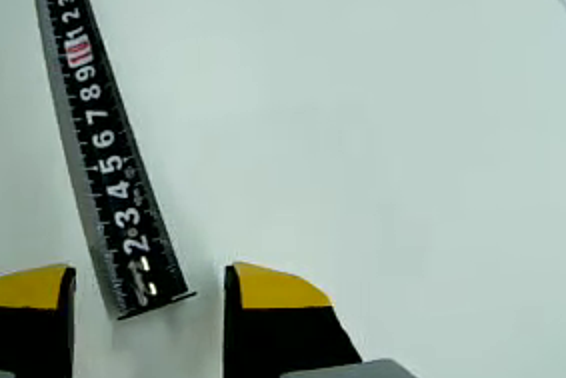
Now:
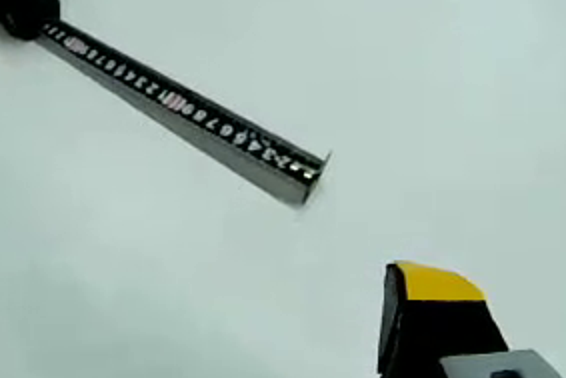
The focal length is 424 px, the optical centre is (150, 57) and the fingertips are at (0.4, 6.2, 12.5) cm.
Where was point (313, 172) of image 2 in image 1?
[160, 294]
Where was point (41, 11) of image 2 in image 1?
out of view
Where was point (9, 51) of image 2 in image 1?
out of view
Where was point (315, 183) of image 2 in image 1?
[158, 309]
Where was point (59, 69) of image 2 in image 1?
out of view
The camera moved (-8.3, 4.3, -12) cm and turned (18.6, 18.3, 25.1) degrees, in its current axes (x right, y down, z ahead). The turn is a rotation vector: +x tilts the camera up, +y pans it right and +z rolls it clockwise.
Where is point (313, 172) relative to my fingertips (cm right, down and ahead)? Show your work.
Match in image 1: (160, 294)
Lens distortion: large, but it mostly cancels out here
Without the rotation = (160, 294) rotated by (-18.6, -18.3, -25.1) degrees = (176, 516)
Disparity in y = 516 − 172 = 344 px
Pixels from centre = 516 − 57 = 459 px
Depth = (focal length × move down − pixels from centre × move ahead) / disparity = (424 × 4.3 − 459 × (-12)) / 344 = (1823.2 − (-5508)) / 344 = 7331.2 / 344 = 21.3 cm
Right of the camera ≈ 8.9 cm
Down from the camera ≈ 6.3 cm
Offset = (right, down, depth) − fingertips = (8.9, 6.3, 21.3) − (0.4, 6.2, 12.5) = (8.5, 0.1, 8.8) cm
Between the fingers? no
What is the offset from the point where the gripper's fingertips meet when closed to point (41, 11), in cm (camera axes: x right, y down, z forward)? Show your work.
Match in image 1: out of view, so can't triangulate
Depth ≈ 33.0 cm
Right of the camera ≈ -8.8 cm
Down from the camera ≈ -3.7 cm
Offset = (right, down, depth) − fingertips = (-8.8, -3.7, 33.0) − (0.4, 6.2, 12.5) = (-9.2, -9.9, 20.5) cm
Between the fingers? no
